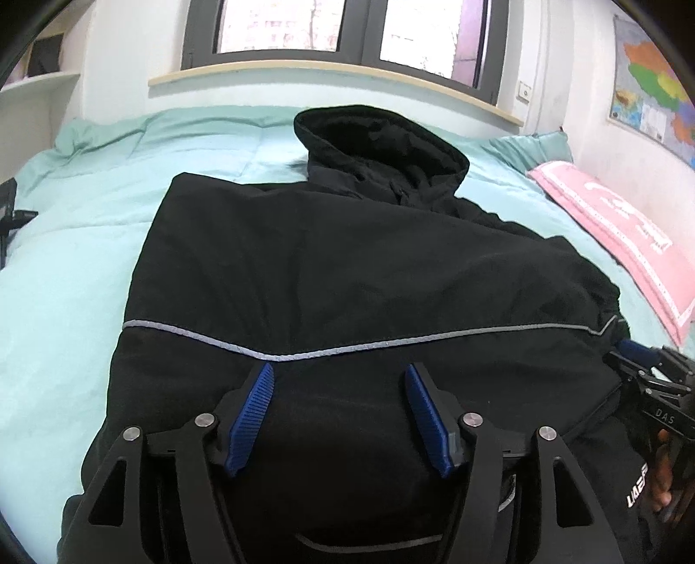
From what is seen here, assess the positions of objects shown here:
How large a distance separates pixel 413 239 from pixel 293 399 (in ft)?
0.40

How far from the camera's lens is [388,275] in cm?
14.8

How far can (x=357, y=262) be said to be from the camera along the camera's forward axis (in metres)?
0.15

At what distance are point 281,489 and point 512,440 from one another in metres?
0.08

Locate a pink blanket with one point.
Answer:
(617,243)

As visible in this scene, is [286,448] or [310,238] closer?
[286,448]

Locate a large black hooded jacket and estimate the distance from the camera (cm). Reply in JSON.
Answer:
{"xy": [348, 269], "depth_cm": 14.7}

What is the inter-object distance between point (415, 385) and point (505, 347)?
76 millimetres

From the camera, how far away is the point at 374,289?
141 millimetres

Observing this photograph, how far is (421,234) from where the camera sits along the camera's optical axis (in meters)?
0.17

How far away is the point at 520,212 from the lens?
43.6 centimetres

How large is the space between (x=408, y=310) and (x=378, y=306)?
1.7cm

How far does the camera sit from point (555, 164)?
548 mm

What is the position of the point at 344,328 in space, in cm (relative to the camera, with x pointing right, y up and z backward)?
(0.1, -1.6, -13.1)

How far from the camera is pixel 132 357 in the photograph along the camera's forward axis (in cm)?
9.3

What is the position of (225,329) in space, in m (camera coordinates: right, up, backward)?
(-0.057, -0.016, -0.120)

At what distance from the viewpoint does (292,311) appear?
133 mm

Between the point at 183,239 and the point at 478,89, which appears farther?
the point at 478,89

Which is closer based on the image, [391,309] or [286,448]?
[286,448]
